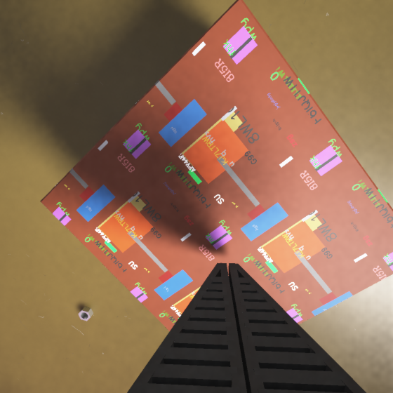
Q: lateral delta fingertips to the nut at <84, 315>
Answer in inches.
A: left by 4.5 in
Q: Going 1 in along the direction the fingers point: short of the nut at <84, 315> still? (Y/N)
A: Y
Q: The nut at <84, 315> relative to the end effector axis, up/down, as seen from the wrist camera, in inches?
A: down by 4.1 in
